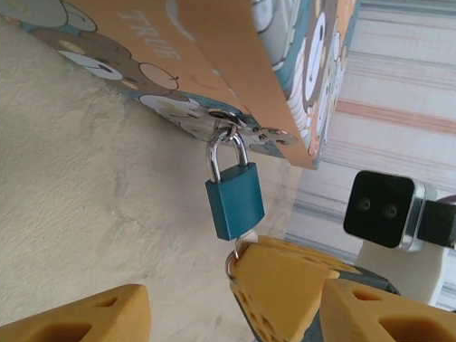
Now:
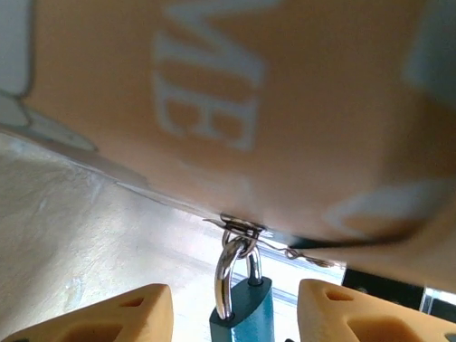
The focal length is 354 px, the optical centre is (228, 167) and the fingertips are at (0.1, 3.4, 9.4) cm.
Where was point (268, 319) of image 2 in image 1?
[253, 188]
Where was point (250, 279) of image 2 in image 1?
[239, 163]
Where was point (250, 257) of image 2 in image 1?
[235, 141]
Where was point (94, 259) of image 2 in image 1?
[132, 162]
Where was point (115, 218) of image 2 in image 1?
[146, 135]
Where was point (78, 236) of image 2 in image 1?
[117, 140]
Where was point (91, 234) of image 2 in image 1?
[128, 142]
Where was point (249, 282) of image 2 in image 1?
[239, 165]
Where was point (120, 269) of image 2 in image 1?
[156, 178]
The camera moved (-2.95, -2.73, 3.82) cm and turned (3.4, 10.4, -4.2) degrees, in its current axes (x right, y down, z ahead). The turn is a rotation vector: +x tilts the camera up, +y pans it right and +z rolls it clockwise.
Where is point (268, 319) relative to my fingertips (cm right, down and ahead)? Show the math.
In image 1: (253, 188)
Lens distortion: small
Corrected for the turn = (253, 188) rotated by (-3.4, -10.4, 4.2) degrees = (186, 209)
Parallax in y = 209 - 319 = -110 px
Pixels from centre = 209 - 167 = 42 px
Depth = (focal length * move down - pixels from centre * move ahead) / parallax = (354 * (-2.73) - 42 * 3.82) / (-110) = (-966.42 - 160.44) / (-110) = -1126.86 / (-110) = 10.2 cm
Right of the camera = (x - centre x) * depth / focal length = (268 - 228) * 10.2 / 354 = 1.2 cm
Down from the camera = (y - centre y) * depth / focal length = (319 - 167) * 10.2 / 354 = 4.4 cm
From the fingertips = (right, down, depth) - fingertips = (1.2, 4.4, 10.2) - (0.1, 3.4, 9.4) = (1.1, 1.0, 0.8) cm
Between the fingers? maybe
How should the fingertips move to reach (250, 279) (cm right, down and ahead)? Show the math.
In image 1: (239, 163)
Lens distortion: small
Corrected for the turn = (239, 163) rotated by (-3.4, -10.4, 4.2) degrees = (174, 183)
Parallax in y = 183 - 279 = -96 px
Pixels from centre = 183 - 167 = 16 px
Depth = (focal length * move down - pixels from centre * move ahead) / parallax = (354 * (-2.73) - 16 * 3.82) / (-96) = (-966.42 - 61.12) / (-96) = -1027.54 / (-96) = 10.7 cm
Right of the camera = (x - centre x) * depth / focal length = (250 - 228) * 10.7 / 354 = 0.7 cm
Down from the camera = (y - centre y) * depth / focal length = (279 - 167) * 10.7 / 354 = 3.4 cm
From the fingertips = (right, down, depth) - fingertips = (0.7, 3.4, 10.7) - (0.1, 3.4, 9.4) = (0.6, 0.0, 1.3) cm
Between the fingers? maybe
